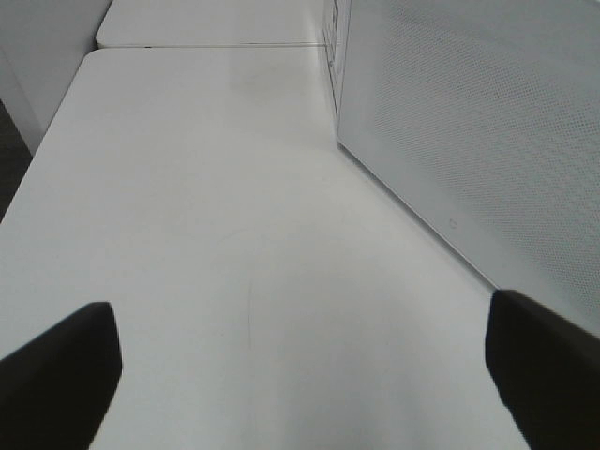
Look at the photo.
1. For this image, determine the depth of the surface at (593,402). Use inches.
Approximately 3.2 inches.
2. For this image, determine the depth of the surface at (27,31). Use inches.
Approximately 20.9 inches.
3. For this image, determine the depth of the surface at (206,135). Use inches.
Approximately 21.6 inches.
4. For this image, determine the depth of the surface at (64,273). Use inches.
Approximately 16.3 inches.
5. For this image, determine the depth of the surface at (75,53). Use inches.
Approximately 25.5 inches.
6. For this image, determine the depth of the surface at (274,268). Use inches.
Approximately 16.5 inches.
